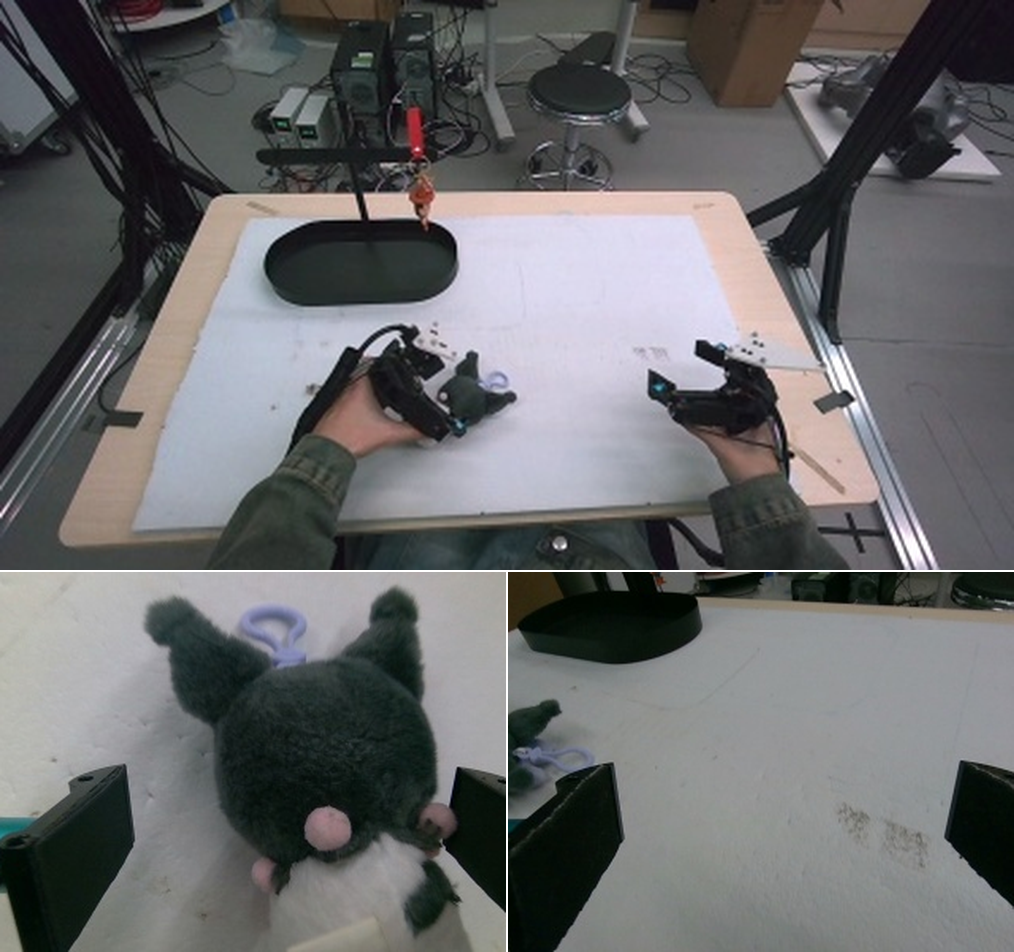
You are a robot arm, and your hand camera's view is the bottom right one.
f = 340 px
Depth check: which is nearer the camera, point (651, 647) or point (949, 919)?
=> point (949, 919)
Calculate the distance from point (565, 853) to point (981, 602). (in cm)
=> 99.2 cm
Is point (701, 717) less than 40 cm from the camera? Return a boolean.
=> true
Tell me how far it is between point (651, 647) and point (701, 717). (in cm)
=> 15.0 cm
